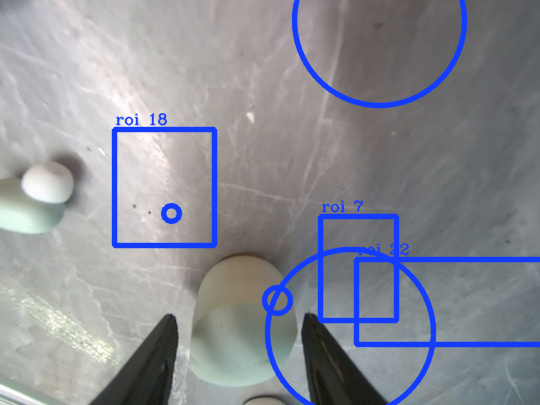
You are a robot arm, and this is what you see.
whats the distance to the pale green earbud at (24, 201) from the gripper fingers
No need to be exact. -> 8 cm.
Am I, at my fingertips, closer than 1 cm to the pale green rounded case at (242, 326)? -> No.
